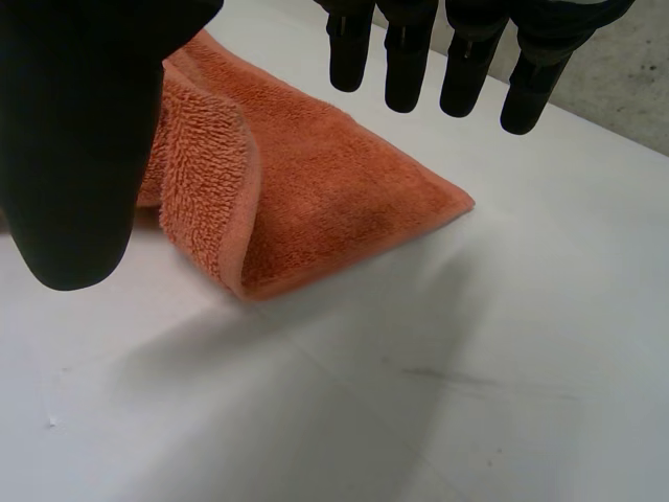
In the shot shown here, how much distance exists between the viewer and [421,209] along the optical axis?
0.256m

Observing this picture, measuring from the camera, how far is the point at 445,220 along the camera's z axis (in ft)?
0.847

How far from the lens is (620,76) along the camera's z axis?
0.488 meters

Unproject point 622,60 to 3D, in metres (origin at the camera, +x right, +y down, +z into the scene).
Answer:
(0.345, -0.222, 0.482)

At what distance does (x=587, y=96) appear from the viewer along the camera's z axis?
51.7cm

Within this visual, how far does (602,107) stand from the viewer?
51.1cm

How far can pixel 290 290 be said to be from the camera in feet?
0.635

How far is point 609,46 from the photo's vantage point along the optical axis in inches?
19.09

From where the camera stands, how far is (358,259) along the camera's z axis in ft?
0.719

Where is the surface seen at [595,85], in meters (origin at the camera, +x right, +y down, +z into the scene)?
(0.330, -0.202, 0.508)

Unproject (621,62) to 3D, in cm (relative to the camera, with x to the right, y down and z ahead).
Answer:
(34.5, -22.0, 48.3)

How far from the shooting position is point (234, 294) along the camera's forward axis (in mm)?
182
